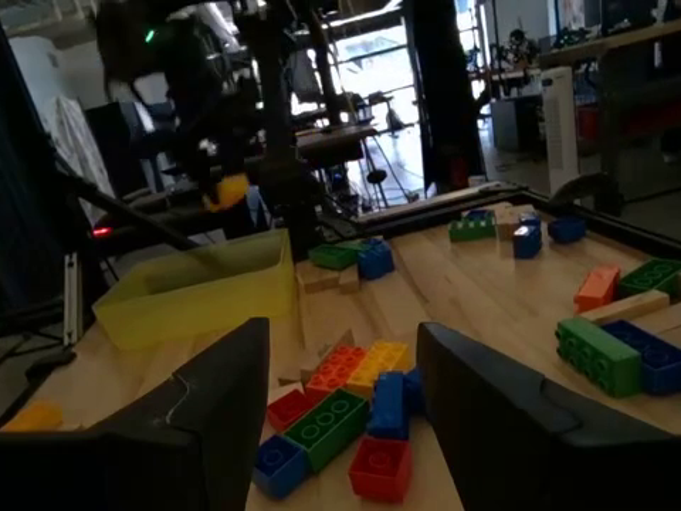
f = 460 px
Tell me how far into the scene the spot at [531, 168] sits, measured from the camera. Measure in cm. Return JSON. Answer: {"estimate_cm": 406.1}
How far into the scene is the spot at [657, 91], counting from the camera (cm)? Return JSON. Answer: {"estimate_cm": 289.6}
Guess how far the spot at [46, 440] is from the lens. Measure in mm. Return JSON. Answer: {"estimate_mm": 34}
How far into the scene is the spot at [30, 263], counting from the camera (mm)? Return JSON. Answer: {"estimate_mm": 3150}
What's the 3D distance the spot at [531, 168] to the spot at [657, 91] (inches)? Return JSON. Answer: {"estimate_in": 48.0}
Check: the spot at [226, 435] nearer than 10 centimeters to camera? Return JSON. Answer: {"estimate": true}
